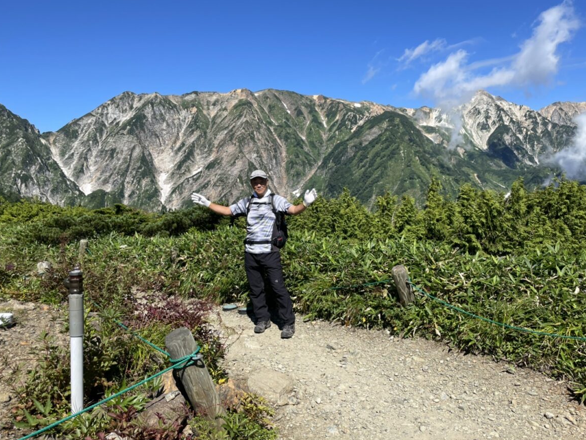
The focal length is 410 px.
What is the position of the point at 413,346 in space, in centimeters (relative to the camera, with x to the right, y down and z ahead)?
(177, 186, 601)

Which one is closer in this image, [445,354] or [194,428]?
[194,428]

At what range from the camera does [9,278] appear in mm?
8263

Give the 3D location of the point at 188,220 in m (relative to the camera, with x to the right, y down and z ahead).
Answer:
(-3.83, 0.00, 14.92)

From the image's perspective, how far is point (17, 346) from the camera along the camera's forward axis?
5206 millimetres

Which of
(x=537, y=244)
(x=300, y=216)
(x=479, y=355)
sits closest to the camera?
(x=479, y=355)

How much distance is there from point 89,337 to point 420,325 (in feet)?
14.9

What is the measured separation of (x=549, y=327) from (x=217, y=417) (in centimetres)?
427

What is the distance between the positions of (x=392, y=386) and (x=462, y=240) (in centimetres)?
594

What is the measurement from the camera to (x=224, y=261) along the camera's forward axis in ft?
29.1

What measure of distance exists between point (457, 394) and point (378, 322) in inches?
74.8

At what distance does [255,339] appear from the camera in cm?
647

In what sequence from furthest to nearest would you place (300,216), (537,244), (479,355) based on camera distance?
(300,216) → (537,244) → (479,355)

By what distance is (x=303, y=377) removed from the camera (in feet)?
17.6

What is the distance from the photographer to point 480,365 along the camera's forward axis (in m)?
5.36

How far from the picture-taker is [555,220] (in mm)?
12698

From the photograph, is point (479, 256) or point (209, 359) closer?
point (209, 359)

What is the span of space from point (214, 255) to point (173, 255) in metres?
1.23

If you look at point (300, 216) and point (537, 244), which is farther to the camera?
point (300, 216)

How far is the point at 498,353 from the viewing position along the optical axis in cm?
540

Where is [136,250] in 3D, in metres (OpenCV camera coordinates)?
(-4.05, 0.78, 10.57)

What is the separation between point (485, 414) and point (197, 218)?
12.0 metres

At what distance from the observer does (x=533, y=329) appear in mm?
5350
